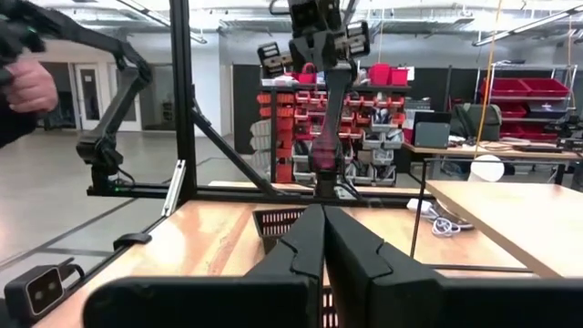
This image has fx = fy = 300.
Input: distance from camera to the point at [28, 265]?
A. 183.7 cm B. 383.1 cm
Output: A
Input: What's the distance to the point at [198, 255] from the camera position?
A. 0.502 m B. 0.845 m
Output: A
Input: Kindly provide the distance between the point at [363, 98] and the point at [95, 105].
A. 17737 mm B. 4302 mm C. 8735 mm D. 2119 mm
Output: B
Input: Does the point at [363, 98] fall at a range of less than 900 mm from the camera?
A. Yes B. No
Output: B
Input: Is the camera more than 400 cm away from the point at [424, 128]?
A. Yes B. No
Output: B
